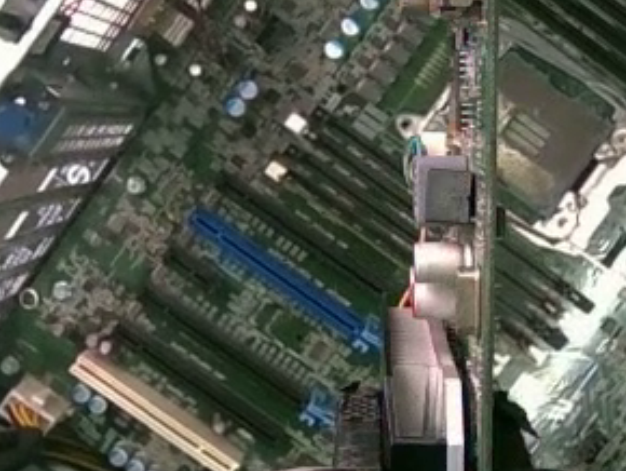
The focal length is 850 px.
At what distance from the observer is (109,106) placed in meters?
0.325

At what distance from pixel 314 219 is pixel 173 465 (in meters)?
0.129

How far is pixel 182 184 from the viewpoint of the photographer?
0.386 meters

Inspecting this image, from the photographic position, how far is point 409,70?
0.371 meters

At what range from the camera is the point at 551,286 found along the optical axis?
1.227 feet

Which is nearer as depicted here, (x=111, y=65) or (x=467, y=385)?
(x=467, y=385)

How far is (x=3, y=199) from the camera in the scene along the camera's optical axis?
11.55 inches

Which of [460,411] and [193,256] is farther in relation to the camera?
[193,256]

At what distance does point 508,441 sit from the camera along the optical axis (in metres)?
0.127

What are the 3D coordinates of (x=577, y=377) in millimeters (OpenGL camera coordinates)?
(120, -64, -384)

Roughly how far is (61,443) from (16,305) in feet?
0.213

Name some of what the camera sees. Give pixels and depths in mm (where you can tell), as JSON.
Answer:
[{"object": "motherboard", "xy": [238, 173], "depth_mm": 383}, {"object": "gpu", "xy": [458, 173]}]

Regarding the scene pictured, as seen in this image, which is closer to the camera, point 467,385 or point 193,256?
point 467,385

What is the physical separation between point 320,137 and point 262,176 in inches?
1.24

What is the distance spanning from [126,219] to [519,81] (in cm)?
18.5

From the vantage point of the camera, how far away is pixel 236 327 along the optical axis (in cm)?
39.1

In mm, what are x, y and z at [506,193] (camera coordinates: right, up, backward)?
(86, 19, -374)

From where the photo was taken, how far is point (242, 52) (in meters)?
0.375
